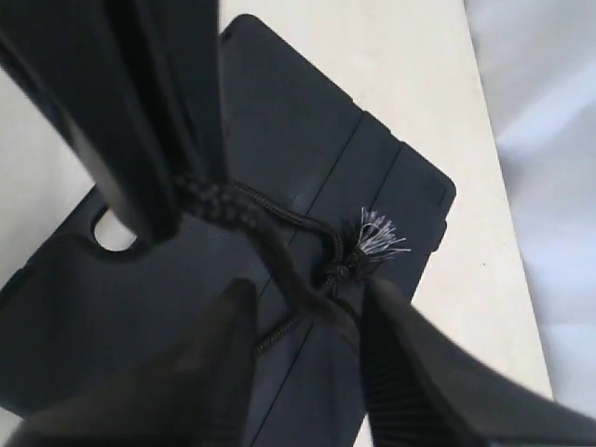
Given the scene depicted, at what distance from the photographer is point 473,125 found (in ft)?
1.597

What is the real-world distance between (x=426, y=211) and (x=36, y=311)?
25.5 centimetres

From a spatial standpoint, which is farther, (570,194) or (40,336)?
(570,194)

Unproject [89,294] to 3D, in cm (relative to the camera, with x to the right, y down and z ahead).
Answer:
(-10.1, 4.4, 22.5)

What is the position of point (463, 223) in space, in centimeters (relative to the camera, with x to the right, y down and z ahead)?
(16.0, 1.8, 44.4)

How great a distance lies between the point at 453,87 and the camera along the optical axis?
1.597ft

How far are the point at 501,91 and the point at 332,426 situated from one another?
0.379 metres

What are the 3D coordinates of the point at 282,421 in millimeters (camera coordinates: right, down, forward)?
(-8, 123, 263)

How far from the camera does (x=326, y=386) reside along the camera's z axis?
0.278 metres

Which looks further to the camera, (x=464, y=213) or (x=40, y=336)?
(x=464, y=213)

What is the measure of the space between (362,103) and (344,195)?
0.474ft

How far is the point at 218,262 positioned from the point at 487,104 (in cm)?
37.5

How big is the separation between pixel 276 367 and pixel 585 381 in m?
0.323

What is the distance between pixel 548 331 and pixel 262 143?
35.0 cm

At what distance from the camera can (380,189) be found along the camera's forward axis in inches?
12.81

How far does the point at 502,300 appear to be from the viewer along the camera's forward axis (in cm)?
44.2

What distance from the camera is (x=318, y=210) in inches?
11.75

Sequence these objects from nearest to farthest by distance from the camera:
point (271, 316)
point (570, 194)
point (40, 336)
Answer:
1. point (40, 336)
2. point (271, 316)
3. point (570, 194)

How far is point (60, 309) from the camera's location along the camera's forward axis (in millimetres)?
218

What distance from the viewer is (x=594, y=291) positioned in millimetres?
410

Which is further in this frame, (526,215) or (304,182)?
(526,215)

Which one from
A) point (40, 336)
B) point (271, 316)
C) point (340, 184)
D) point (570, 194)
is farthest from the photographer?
point (570, 194)

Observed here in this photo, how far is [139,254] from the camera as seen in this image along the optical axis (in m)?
0.243
